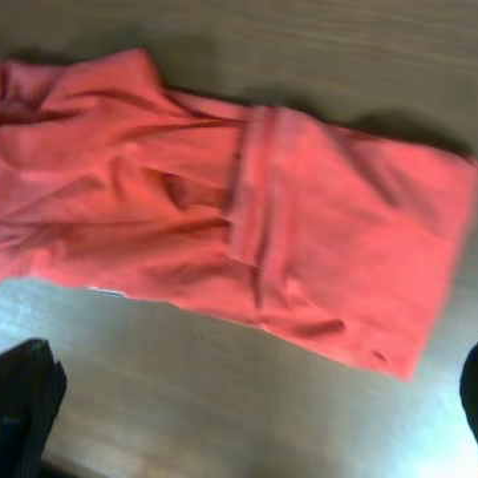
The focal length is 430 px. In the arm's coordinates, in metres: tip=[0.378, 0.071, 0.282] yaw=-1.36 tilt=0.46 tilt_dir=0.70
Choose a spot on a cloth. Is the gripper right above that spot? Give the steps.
Cloth: pixel (259, 217)
Where the gripper would land: (333, 274)
Gap right in the picture ~ -0.059 m
Gap up in the picture ~ 0.044 m
Picture right, in the arm's axes = (cos(yaw), sin(yaw)) = (cos(-1.36), sin(-1.36)) = (0.209, -0.978)
Picture up, in the arm's axes = (-sin(yaw), cos(yaw)) = (0.978, 0.209)
Move = gap right * picture right + gap up * picture up = -0.059 * (0.209, -0.978) + 0.044 * (0.978, 0.209) = (0.031, 0.067) m
New position = tip + move = (0.378, 0.071) + (0.031, 0.067) = (0.409, 0.138) m
Length of the move = sqrt(0.031**2 + 0.067**2) = 0.074 m
Lined up (within 0.02 m)? 0.074 >= 0.02, so no
